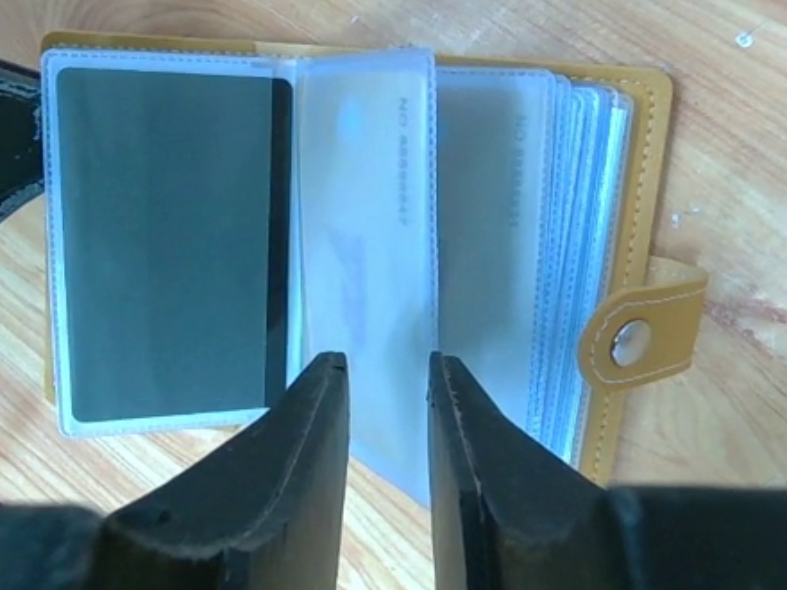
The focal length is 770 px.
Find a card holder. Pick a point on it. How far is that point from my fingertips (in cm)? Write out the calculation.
Where the fingertips would meet: pixel (355, 377), depth ~ 14.9 cm
Card holder: pixel (474, 297), depth ~ 18.3 cm
Ahead = object depth - fingertip depth = 18.3 - 14.9 = 3.4 cm
Right of the fingertips ~ 2.7 cm
Down from the fingertips ~ -1.5 cm
Distance = sqrt(ahead**2 + right**2 + down**2) = sqrt(3.4**2 + 2.7**2 + (-1.5)**2) = 4.6 cm
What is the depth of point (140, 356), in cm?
18.9
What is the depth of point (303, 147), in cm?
18.8
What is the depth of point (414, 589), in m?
0.22
